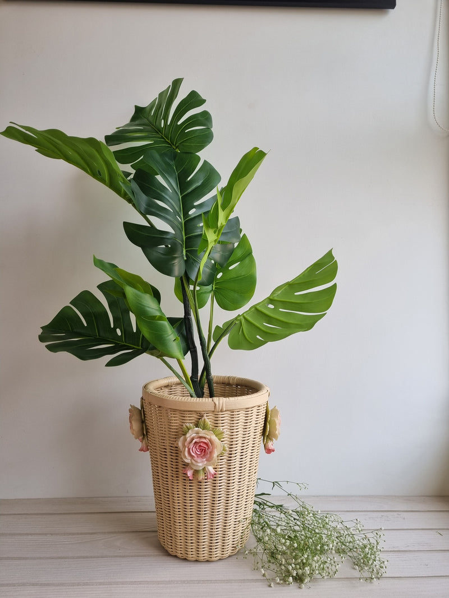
Question: Would the green fabric leaf at (228, 202) be more than 2000 millimeters from the camera in this shot?
Answer: no

Question: am i right that pixel (397, 424) is further from camera than the green stem at (189, 336)
Answer: yes

Question: Distance of the monstera leaf at (177, 214) from the lens? In millimetres, please. No need to be exact. Just the number.
Answer: 1121

